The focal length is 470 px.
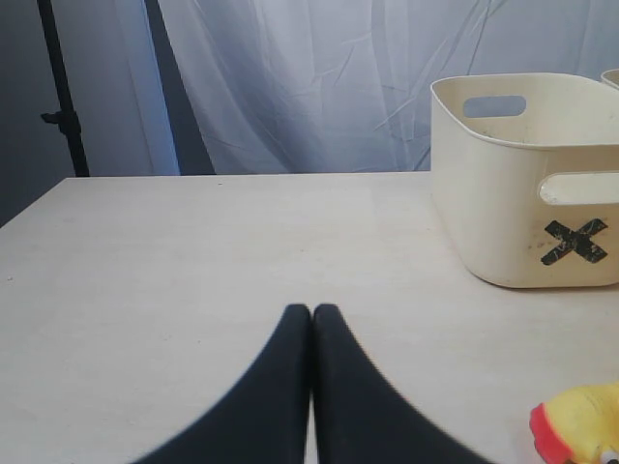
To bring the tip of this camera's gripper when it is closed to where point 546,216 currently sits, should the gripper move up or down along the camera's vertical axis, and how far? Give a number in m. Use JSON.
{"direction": "up", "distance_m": 0.027}

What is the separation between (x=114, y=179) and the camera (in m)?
0.718

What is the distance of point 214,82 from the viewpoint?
0.900 metres

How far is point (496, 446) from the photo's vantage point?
300 mm

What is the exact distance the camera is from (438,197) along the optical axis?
0.544m

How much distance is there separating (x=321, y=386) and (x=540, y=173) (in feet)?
1.098

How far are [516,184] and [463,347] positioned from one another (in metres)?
0.135

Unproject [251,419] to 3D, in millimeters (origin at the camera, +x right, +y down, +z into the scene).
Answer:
(-8, 30, 69)

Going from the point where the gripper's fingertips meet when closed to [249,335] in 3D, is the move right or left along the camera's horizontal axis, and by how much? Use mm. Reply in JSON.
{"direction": "left", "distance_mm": 51}

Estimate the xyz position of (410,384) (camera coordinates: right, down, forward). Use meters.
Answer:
(0.074, 0.125, 0.346)

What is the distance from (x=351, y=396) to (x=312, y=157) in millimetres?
829

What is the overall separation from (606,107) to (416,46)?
31.2 cm

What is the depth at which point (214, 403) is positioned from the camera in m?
0.340

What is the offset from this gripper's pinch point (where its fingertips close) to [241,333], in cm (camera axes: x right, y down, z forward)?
(-5.8, 7.2, 28.2)

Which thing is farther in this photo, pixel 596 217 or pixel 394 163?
pixel 394 163

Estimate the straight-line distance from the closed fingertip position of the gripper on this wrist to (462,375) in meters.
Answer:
0.271

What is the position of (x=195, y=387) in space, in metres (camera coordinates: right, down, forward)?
(-0.083, 0.131, 0.355)

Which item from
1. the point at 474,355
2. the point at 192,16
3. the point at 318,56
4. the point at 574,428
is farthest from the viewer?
the point at 192,16

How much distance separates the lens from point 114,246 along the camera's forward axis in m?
0.542

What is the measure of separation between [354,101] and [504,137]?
0.907ft

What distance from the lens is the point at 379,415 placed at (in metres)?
0.071

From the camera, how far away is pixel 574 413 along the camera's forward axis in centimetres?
28.4

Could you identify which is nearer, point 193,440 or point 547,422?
point 193,440

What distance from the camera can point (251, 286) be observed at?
460mm

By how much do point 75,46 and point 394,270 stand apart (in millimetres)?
824

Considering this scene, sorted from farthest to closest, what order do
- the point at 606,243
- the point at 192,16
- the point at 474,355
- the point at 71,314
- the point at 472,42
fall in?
1. the point at 192,16
2. the point at 472,42
3. the point at 71,314
4. the point at 606,243
5. the point at 474,355
